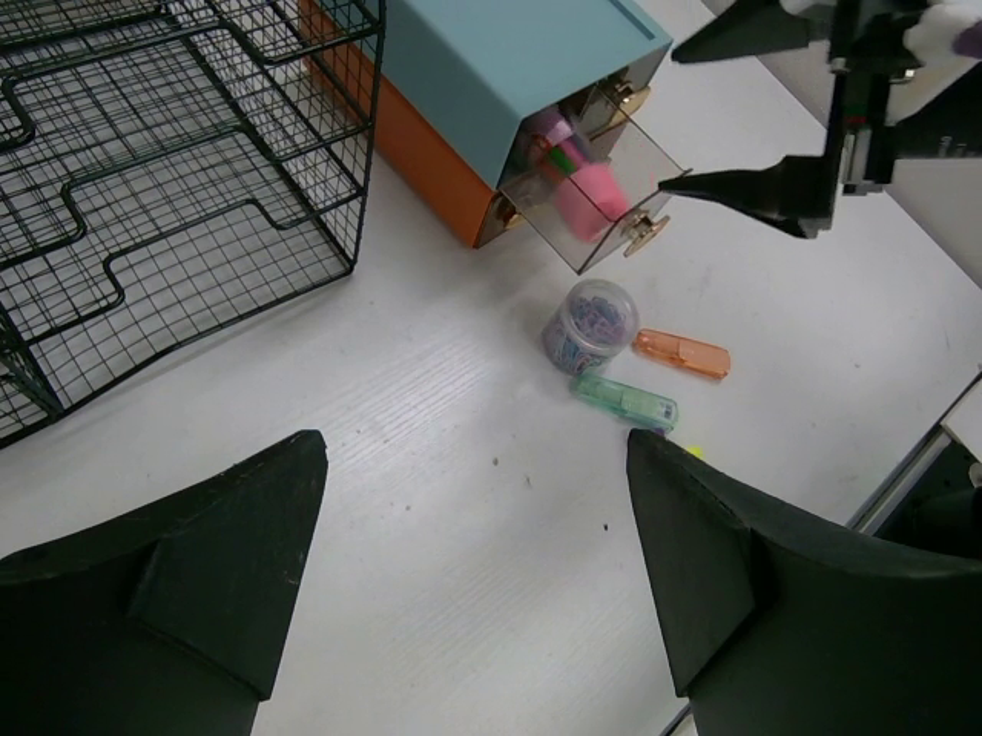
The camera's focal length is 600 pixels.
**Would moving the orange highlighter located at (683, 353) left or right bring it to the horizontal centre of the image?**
left

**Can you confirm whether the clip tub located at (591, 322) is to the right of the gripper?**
yep

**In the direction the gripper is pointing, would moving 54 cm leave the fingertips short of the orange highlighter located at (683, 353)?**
nope

